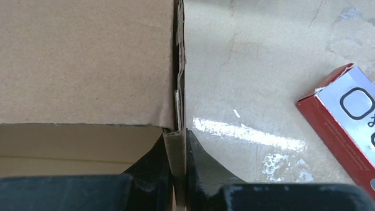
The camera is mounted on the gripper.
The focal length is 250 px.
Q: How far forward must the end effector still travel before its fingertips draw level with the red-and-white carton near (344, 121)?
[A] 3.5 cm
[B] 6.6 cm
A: A
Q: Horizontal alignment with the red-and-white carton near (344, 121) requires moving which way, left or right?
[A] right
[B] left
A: A
